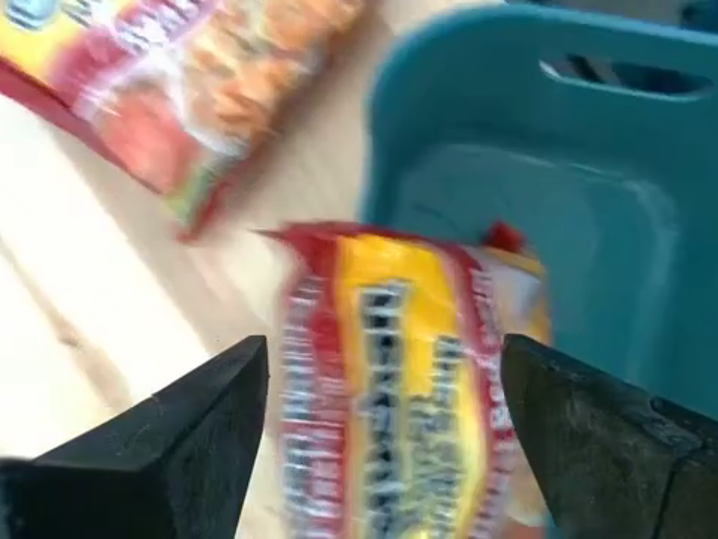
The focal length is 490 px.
> If I'm looking through this camera, how far away is the red-and-yellow noodle packet at (409,375) (centimeters)?
12.8 centimeters
> From the camera's point of view, is the spot at pixel (576,232) or the spot at pixel (280,44) farther away?
The spot at pixel (576,232)
> distance camera the spot at pixel (172,253)
Measure in centimeters.
19.9 centimeters
> How much distance separates the camera from the spot at pixel (39,36) (centimeters)?
16.5 centimeters
> dist the red-and-yellow noodle packet at (409,375) to the spot at pixel (241,113) (centimeters)?
10.4 centimeters
> i need the depth for the spot at pixel (225,208)
Measure in centimeters.
19.9 centimeters
> What's the z-distance of the spot at pixel (216,282) from the camera (centimeters)?
19.9 centimeters
